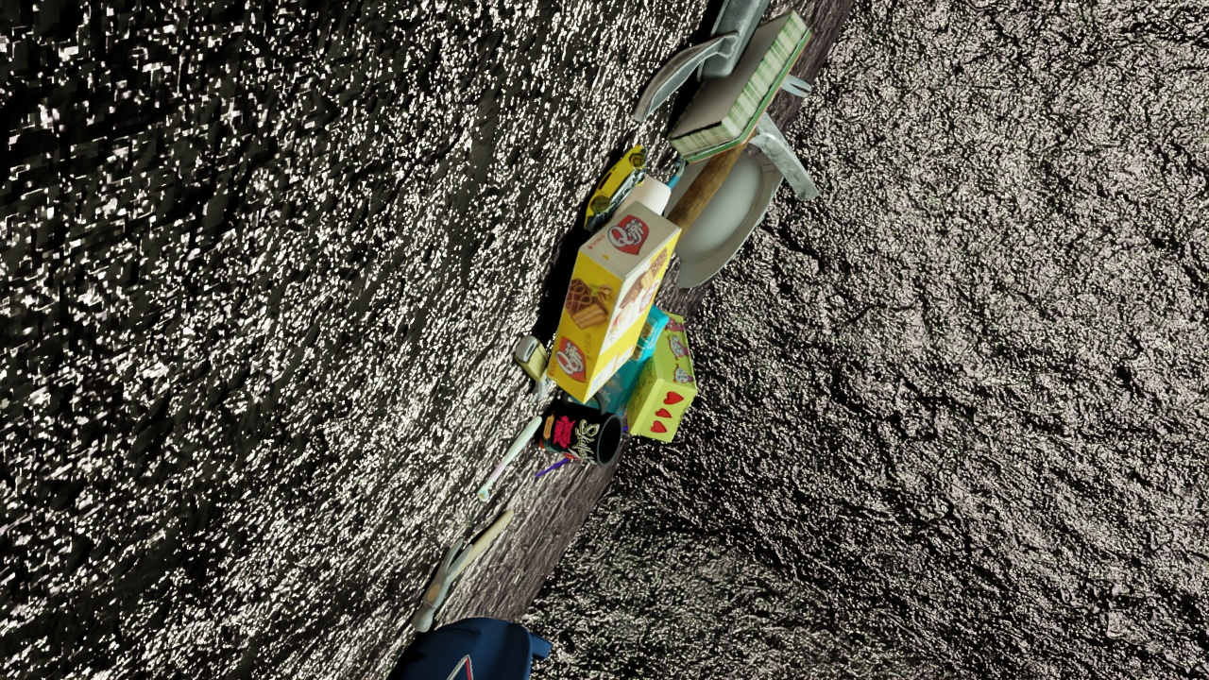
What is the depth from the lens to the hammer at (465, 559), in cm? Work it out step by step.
Opposite edges: (507, 509), (416, 631)
Physical size parallel to the image plane ≈ 22.9 cm
Apparent size = √((507 - 416)² + (631 - 509)²) = 152 px
Focal length ≈ 870 px
Depth = focal length × physical size / apparent size = 870 × 22.9 / 152 = 131.1 cm
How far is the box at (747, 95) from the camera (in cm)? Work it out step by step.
Opposite edges: (791, 10), (693, 162)
Physical size parallel to the image plane ≈ 22.6 cm
Apparent size = √((791 - 693)² + (162 - 10)²) = 181 px
Depth = focal length × physical size / apparent size = 870 × 22.6 / 181 = 108.6 cm
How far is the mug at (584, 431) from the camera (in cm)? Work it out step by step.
Opposite edges: (541, 415), (621, 442)
Physical size parallel to the image plane ≈ 12.9 cm
Apparent size = √((621 - 541)² + (442 - 415)²) = 84 px
Depth = focal length × physical size / apparent size = 870 × 12.9 / 84 = 133.6 cm
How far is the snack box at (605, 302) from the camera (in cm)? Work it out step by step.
Opposite edges: (646, 206), (568, 394)
Physical size parallel to the image plane ≈ 22.8 cm
Apparent size = √((646 - 568)² + (394 - 206)²) = 204 px
Depth = focal length × physical size / apparent size = 870 × 22.8 / 204 = 97.2 cm
